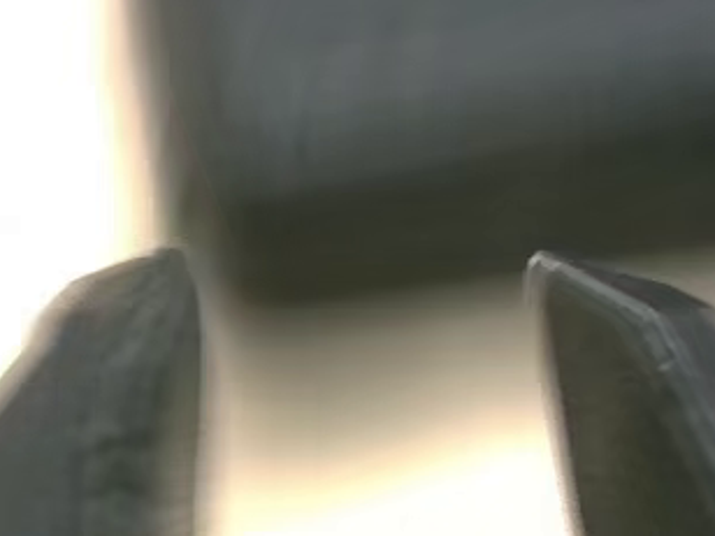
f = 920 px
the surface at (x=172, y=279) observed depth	81 millimeters
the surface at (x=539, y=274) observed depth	97 millimeters
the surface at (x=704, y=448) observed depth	62 millimeters
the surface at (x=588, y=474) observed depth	83 millimeters
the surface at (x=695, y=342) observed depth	70 millimeters
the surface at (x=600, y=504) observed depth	79 millimeters
